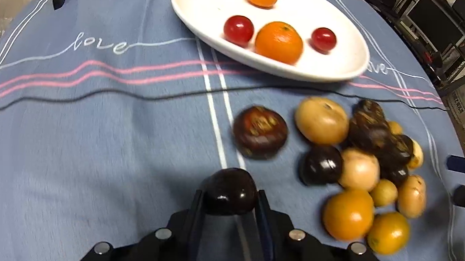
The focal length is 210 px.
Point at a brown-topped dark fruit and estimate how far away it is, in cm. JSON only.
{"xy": [259, 132], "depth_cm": 13.9}
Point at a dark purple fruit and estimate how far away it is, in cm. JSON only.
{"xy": [229, 191], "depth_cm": 11.0}
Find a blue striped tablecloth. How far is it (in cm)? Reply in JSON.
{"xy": [94, 131], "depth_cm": 13.2}
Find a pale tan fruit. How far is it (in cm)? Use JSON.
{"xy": [322, 121], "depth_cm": 14.3}
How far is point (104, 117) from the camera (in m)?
0.14
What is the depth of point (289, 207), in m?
0.14
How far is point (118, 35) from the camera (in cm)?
18.0
